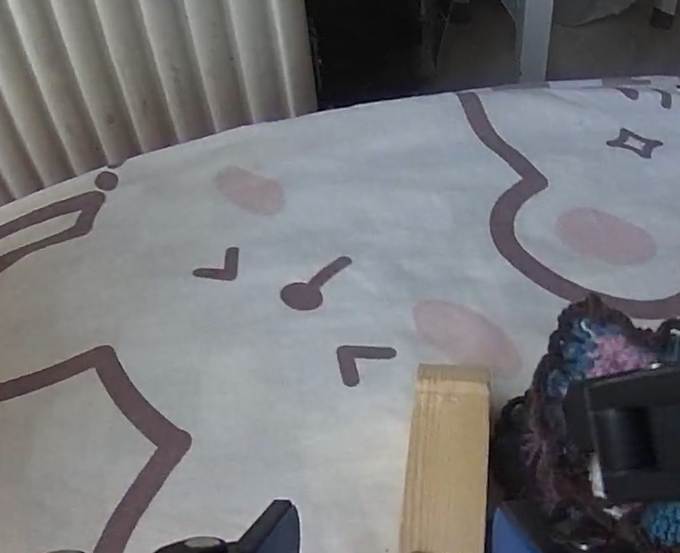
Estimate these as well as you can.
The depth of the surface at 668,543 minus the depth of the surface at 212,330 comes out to -12.5 centimetres.
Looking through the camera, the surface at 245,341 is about 26.5 centimetres away.
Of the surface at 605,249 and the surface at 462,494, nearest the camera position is the surface at 462,494.
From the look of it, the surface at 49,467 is 23.5 centimetres from the camera.
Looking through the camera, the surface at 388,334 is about 25.9 centimetres away.
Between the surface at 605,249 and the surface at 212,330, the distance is 18.4 centimetres.
